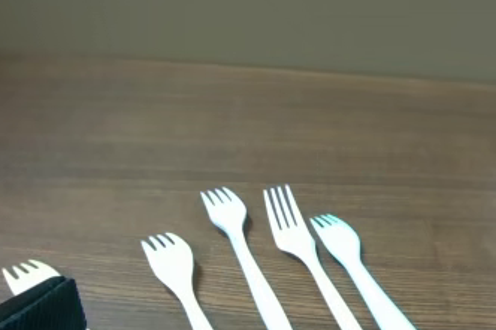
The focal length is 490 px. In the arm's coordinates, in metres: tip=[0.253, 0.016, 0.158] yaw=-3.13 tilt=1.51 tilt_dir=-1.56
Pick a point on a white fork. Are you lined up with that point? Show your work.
White fork: pixel (292, 235)
Where the gripper would land, going straight down: below the picture
Gap right in the picture ≈ -0.007 m
Gap up in the picture ≈ 0.202 m
Picture right, in the arm's axes = (cos(yaw), sin(yaw)) = (cos(-3.13), sin(-3.13)) = (-1.000, -0.012)
Picture up, in the arm's axes = (-sin(yaw), cos(yaw)) = (0.012, -1.000)
Move = gap right * picture right + gap up * picture up = -0.007 * (-1.000, -0.012) + 0.202 * (0.012, -1.000) = (0.009, -0.202) m
New position = tip + move = (0.253, 0.016) + (0.009, -0.202) = (0.262, -0.186) m
Length of the move = sqrt(0.009^2 + (-0.202)^2) = 0.202 m
Lined up (within 0.02 m)? 0.202 >= 0.02, so no
